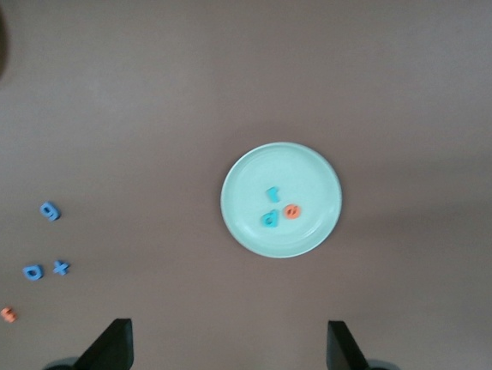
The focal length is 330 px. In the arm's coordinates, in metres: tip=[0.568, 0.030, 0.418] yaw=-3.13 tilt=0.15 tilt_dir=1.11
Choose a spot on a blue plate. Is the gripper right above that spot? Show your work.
Blue plate: pixel (282, 195)
Spot straight below the gripper: (263, 182)
Gap right in the image ≈ 0.034 m
Gap up in the image ≈ -0.023 m
Image right, in the arm's axes = (cos(yaw), sin(yaw)) = (cos(-3.13), sin(-3.13)) = (-1.000, -0.012)
Image up, in the arm's axes = (-sin(yaw), cos(yaw)) = (0.012, -1.000)
Move = gap right · image right + gap up · image up = 0.034 · (-1.000, -0.012) + (-0.023) · (0.012, -1.000) = (-0.034, 0.023) m
Goal = tip + move = (0.568, 0.030) + (-0.034, 0.023) = (0.534, 0.053) m
Distance to move = √((-0.034)² + 0.023²) = 0.041 m
Lined up (within 0.02 m)? 0.041 ≥ 0.02, so no
